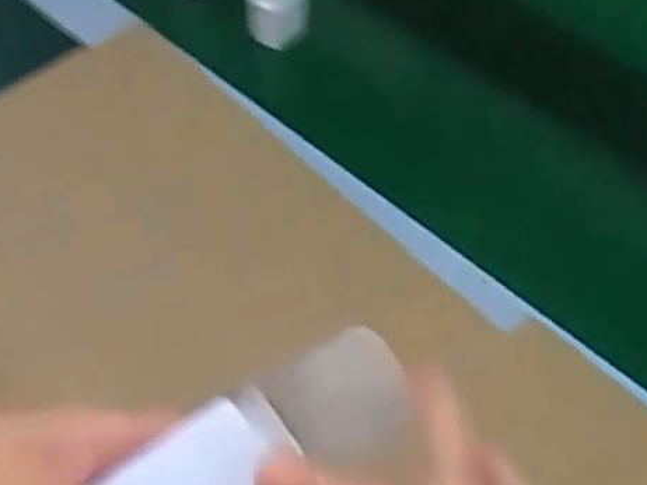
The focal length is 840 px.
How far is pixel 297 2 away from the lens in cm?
67.5

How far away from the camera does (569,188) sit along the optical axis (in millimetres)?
738

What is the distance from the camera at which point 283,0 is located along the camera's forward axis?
0.662 meters

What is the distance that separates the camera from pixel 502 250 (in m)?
0.767

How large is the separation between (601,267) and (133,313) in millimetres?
403

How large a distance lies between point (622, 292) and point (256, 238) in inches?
13.32

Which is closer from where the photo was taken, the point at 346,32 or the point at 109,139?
the point at 109,139

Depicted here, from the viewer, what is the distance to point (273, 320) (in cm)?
61.6

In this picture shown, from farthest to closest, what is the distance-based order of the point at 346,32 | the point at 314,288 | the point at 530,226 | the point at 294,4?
the point at 346,32 > the point at 530,226 > the point at 294,4 > the point at 314,288

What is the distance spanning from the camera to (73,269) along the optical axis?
0.636 meters

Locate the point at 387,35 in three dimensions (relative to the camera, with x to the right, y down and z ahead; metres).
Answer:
(0.074, -0.247, 0.996)

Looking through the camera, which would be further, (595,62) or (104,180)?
(595,62)

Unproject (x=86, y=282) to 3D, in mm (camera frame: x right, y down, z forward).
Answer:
(-183, 30, 635)

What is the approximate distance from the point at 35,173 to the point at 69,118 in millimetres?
50

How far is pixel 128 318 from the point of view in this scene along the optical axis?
0.634 meters

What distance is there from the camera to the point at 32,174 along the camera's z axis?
0.634 metres

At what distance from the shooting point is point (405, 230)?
0.586m

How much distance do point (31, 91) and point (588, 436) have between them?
1.507ft

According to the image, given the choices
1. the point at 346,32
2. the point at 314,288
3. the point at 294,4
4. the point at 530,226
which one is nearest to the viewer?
the point at 314,288

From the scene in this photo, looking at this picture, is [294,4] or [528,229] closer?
[294,4]

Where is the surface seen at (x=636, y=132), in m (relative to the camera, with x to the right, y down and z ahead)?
(0.256, -0.093, 0.720)

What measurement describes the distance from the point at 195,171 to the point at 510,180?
0.283m

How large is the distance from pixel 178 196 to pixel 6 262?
0.143m
